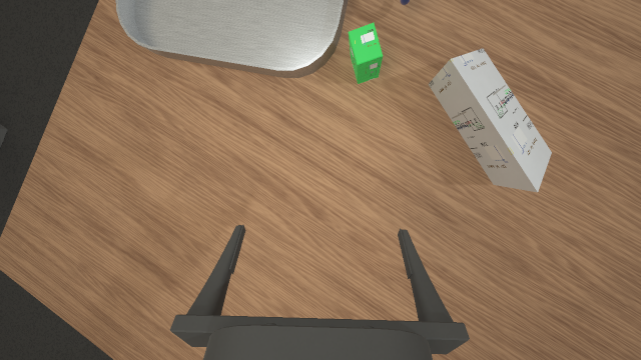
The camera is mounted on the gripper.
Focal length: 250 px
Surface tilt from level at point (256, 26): 0°
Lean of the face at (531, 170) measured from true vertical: 43°
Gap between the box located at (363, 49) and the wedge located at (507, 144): 6 cm
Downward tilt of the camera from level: 80°
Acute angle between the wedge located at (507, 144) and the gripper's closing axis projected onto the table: 56°
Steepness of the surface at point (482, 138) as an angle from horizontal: 90°
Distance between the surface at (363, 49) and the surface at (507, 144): 17 cm
